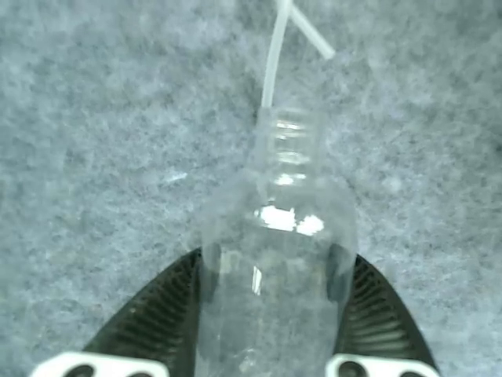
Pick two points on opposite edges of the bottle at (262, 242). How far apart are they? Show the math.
Real size ≈ 4.9 cm
Opposite edges: (202, 240), (356, 247)
Apparent size = √((356 − 202)² + (247 − 240)²) = 154 px
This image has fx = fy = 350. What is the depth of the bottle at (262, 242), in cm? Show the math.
Distance = focal length × real size / apparent size = 350 × 4.9 / 154 = 11.1 cm
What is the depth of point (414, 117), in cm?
11.2
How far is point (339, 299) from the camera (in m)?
0.103
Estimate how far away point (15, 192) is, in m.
0.117
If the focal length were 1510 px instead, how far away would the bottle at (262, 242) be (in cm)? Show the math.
Distance = focal length × real size / apparent size = 1510 × 4.9 / 154 = 48.0 cm
